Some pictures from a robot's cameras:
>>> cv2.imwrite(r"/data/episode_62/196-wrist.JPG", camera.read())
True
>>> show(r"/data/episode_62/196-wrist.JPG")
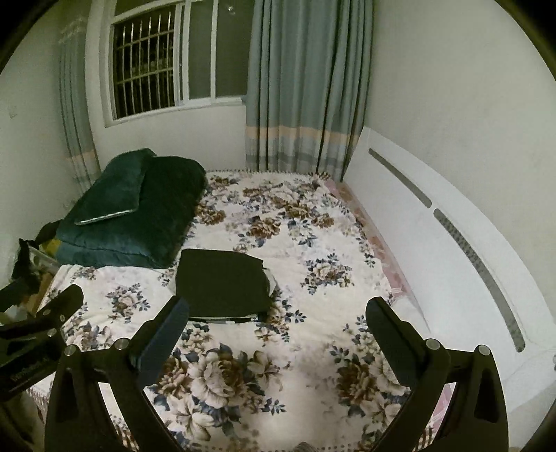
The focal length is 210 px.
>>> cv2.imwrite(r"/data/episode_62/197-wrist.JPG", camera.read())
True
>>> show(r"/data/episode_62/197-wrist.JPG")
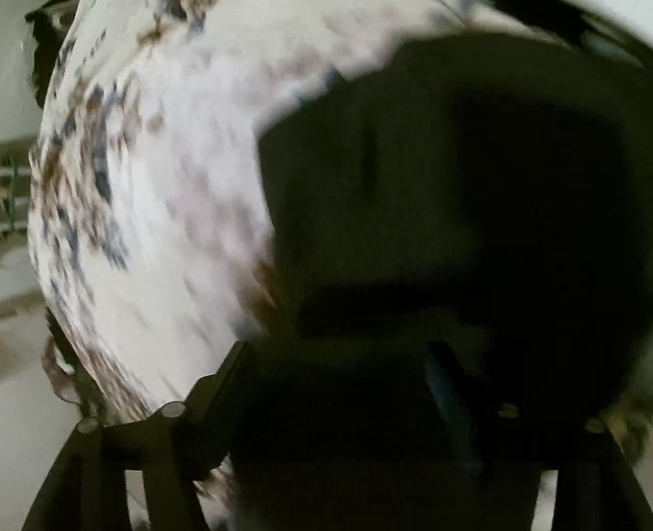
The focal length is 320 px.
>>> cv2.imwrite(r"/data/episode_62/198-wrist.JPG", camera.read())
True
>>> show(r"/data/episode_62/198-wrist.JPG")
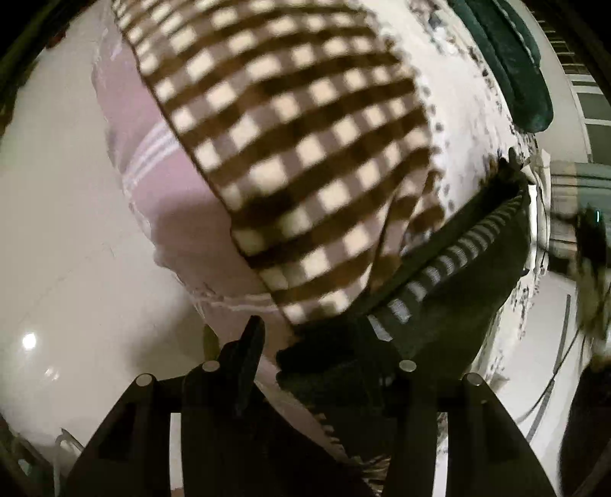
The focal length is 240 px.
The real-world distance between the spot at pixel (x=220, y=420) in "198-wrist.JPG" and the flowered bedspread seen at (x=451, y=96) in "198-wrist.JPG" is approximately 0.34 m.
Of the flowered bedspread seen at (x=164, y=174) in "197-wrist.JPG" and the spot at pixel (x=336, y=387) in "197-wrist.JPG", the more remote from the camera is the flowered bedspread seen at (x=164, y=174) in "197-wrist.JPG".
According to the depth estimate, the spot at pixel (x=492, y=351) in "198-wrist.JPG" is 0.44 m from the camera.
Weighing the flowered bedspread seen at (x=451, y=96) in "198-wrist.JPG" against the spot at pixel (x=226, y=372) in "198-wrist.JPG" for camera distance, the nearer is the spot at pixel (x=226, y=372) in "198-wrist.JPG".
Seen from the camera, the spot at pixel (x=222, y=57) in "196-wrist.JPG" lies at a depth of 1.22 m.
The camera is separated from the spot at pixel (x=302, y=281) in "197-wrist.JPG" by 0.20 m.
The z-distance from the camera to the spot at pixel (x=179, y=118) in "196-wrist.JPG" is 1.45 m.
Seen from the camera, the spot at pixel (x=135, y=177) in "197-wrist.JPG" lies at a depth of 0.26 m.
